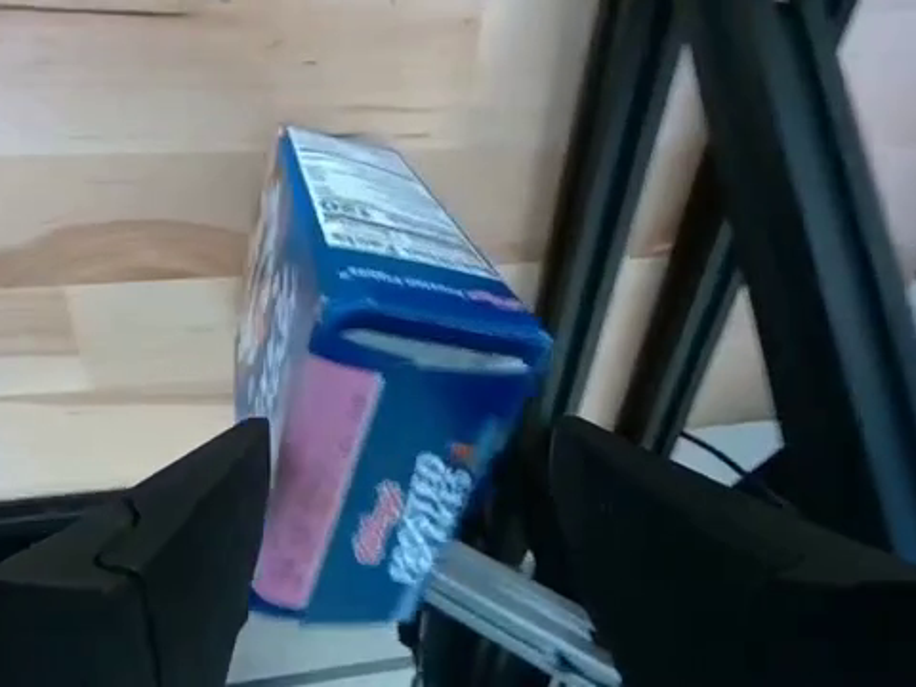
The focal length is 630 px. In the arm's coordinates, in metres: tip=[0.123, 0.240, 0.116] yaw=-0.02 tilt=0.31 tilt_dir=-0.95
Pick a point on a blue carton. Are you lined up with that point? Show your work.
Blue carton: pixel (394, 346)
Where the gripper would land: (422, 438)
Offset right in the picture ≈ -0.005 m
Offset up in the picture ≈ 0.018 m
Picture right, in the arm's axes = (cos(yaw), sin(yaw)) = (cos(-0.02), sin(-0.02)) = (1.000, -0.020)
Picture up, in the arm's axes = (-sin(yaw), cos(yaw)) = (0.020, 1.000)
Move = offset right × picture right + offset up × picture up = -0.005 × (1.000, -0.020) + 0.018 × (0.020, 1.000) = (-0.005, 0.018) m
Target = tip + move = (0.123, 0.240) + (-0.005, 0.018) = (0.118, 0.258) m
Length of the move = √((-0.005)² + 0.018²) = 0.019 m
Lined up (within 0.02 m)? 0.019 < 0.02, so yes
